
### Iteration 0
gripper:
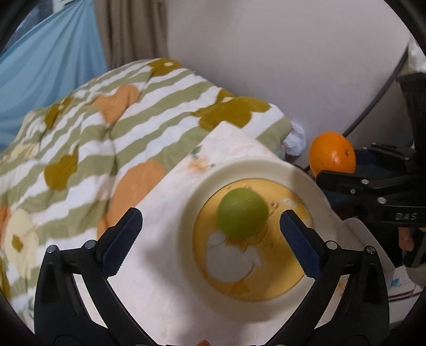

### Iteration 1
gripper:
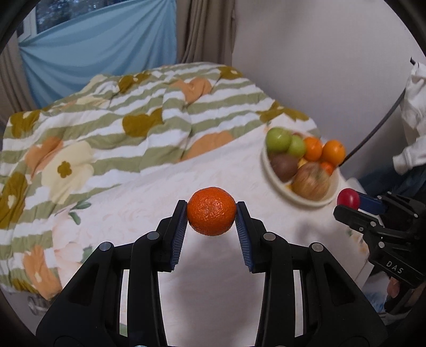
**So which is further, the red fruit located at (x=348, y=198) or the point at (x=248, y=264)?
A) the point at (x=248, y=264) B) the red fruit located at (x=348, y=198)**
B

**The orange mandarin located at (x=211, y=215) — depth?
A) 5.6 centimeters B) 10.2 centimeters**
B

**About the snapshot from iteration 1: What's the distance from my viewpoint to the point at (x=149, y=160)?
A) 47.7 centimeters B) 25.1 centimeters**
A

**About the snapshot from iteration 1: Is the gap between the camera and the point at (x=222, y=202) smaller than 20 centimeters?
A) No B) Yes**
B

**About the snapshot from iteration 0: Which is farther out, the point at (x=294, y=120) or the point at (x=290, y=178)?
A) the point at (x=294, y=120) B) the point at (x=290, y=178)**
A

